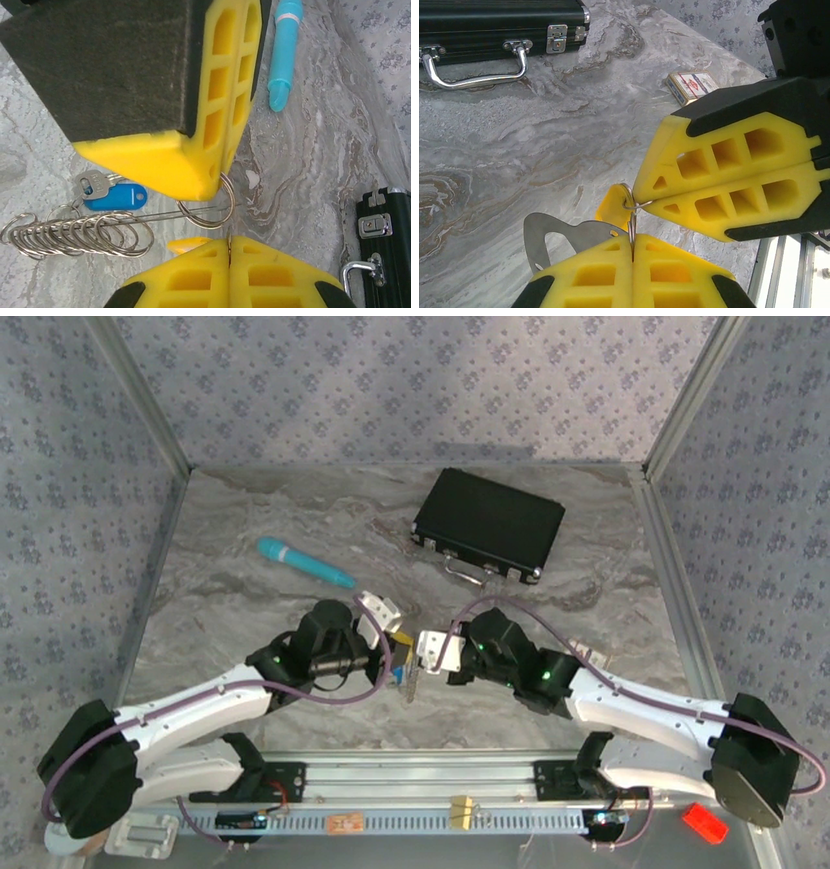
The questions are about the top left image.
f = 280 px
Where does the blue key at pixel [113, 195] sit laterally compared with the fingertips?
Should be 0.090 meters left.
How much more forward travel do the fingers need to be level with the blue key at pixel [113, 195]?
The blue key at pixel [113, 195]: 0.110 meters.
